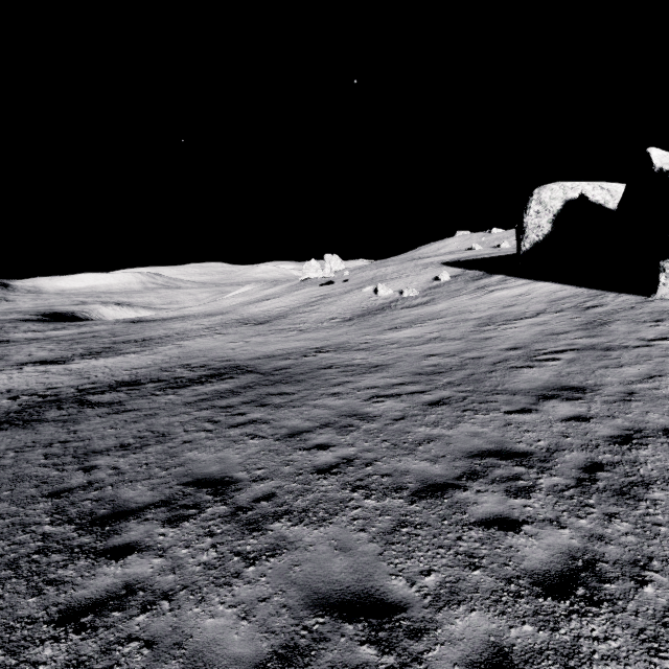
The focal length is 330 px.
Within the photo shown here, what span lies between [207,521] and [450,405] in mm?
6559

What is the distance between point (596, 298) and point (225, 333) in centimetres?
3114

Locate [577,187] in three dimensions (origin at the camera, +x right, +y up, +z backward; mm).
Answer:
(17869, 10798, -24594)

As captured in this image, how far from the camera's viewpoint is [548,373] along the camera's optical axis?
10.5m

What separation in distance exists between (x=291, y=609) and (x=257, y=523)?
1.76m

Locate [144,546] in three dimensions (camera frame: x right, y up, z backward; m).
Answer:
(-3.00, -3.34, -5.28)

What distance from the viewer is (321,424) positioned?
9219mm

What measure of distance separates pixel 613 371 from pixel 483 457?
6363mm

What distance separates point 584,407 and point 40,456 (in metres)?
14.5

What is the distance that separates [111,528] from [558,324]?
1774 cm

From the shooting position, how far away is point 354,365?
15273 mm

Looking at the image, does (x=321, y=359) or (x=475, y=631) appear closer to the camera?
(x=475, y=631)

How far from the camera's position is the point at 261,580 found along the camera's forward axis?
438cm

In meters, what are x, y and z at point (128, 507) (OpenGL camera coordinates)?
(-3.96, -3.32, -6.41)

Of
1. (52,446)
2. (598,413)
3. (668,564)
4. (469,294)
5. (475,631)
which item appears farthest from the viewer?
(469,294)

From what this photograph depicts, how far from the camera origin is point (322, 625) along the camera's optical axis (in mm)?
3688

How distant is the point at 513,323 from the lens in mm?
17281

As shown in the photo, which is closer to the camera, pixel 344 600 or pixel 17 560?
pixel 344 600

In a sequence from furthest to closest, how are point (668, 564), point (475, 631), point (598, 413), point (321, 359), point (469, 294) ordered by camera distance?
point (469, 294), point (321, 359), point (598, 413), point (668, 564), point (475, 631)

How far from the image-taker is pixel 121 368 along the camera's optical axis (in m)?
23.8

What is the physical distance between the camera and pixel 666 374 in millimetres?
9141

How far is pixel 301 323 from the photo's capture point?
33.6 m

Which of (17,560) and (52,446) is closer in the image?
(17,560)
